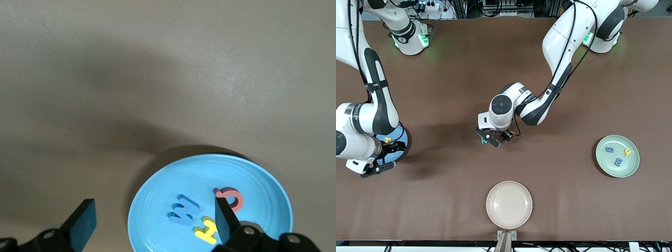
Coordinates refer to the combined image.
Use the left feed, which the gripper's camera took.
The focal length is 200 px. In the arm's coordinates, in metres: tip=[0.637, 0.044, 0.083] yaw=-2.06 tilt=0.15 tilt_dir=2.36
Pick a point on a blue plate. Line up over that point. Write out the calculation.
Blue plate: pixel (262, 184)
Where the gripper would land: (162, 158)
Gap right in the picture ≈ 0.122 m
Gap up in the picture ≈ -0.030 m
Picture right, in the arm's axes = (cos(yaw), sin(yaw)) = (cos(-2.06), sin(-2.06)) = (-0.470, -0.883)
Picture up, in the arm's axes = (-sin(yaw), cos(yaw)) = (0.883, -0.470)
Move = gap right × picture right + gap up × picture up = 0.122 × (-0.470, -0.883) + (-0.030) × (0.883, -0.470) = (-0.084, -0.094) m
Target = tip + move = (0.637, 0.044) + (-0.084, -0.094) = (0.553, -0.050) m
Distance to move = √((-0.084)² + (-0.094)²) = 0.126 m
Lined up before the move (within 0.02 m)? 0.126 ≥ 0.02, so no
